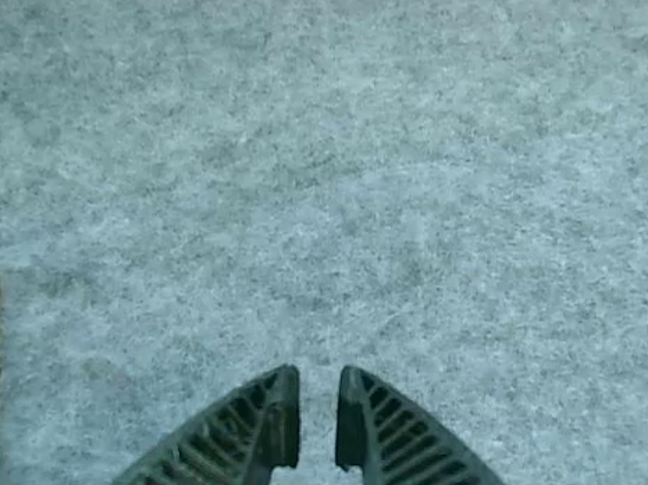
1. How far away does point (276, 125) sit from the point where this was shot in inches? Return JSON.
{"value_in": 8}
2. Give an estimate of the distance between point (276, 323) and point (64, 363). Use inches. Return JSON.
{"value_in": 2}
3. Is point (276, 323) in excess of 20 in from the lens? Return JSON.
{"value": false}
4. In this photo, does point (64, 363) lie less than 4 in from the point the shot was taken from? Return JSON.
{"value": false}
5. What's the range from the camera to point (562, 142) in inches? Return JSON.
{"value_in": 8}
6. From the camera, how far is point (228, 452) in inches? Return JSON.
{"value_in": 4}
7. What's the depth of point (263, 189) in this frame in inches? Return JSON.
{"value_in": 8}
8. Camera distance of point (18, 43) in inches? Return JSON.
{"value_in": 9}
